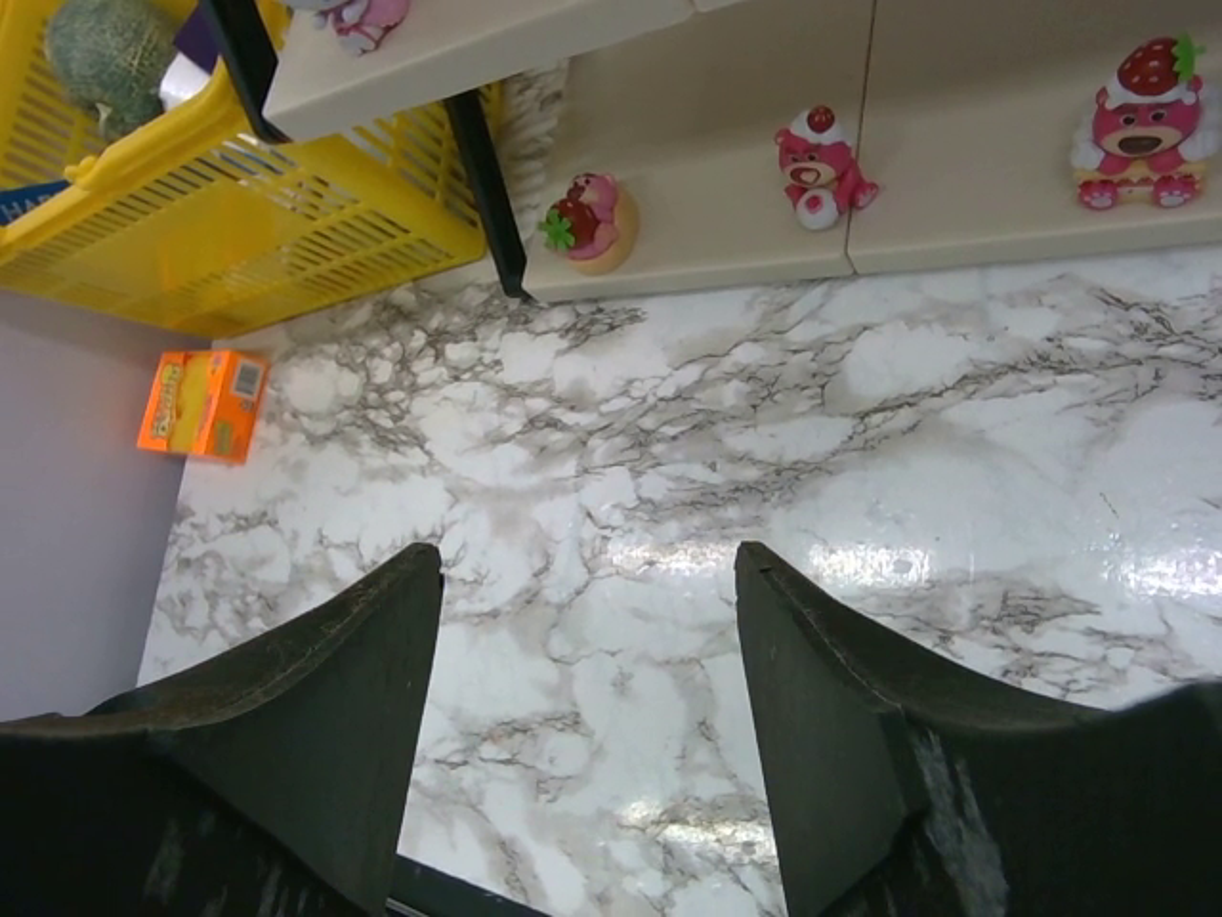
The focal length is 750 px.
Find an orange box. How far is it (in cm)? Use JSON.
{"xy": [201, 411], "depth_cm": 70.7}
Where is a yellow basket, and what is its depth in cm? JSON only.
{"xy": [205, 230], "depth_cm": 54.0}
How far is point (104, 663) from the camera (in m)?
0.743
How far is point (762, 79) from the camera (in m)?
0.468
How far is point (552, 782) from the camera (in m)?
0.464
